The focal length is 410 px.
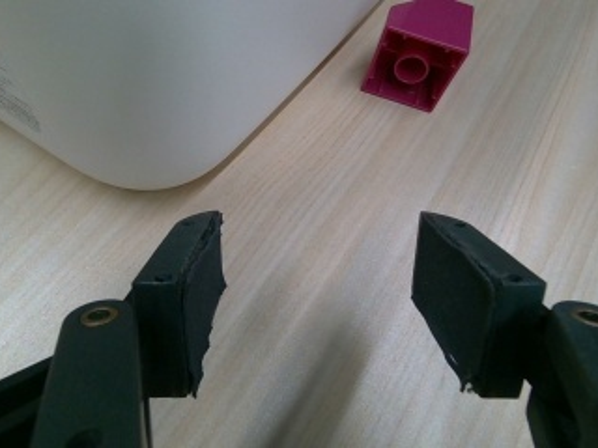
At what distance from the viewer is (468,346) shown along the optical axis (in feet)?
0.219

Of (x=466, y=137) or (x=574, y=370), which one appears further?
(x=466, y=137)

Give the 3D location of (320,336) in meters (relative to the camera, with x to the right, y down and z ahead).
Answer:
(0.006, 0.034, 0.123)

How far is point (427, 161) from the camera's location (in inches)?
6.35

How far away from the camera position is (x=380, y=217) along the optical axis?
146mm

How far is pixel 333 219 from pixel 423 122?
0.209ft

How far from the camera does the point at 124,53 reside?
7.8 centimetres

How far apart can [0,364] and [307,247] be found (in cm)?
9.3

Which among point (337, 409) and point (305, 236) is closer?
point (337, 409)

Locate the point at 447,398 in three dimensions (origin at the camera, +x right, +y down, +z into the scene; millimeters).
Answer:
(44, 51, 120)

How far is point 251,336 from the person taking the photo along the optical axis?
0.393 ft

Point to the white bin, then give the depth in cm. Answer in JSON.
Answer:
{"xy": [133, 84], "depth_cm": 8.6}

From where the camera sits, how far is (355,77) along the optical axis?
0.177 m

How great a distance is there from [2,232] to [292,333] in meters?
0.095

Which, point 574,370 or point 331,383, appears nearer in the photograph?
point 574,370

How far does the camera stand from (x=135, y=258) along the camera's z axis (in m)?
0.125

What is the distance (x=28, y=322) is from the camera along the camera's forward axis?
0.112m

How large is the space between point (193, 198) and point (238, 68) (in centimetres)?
5.0
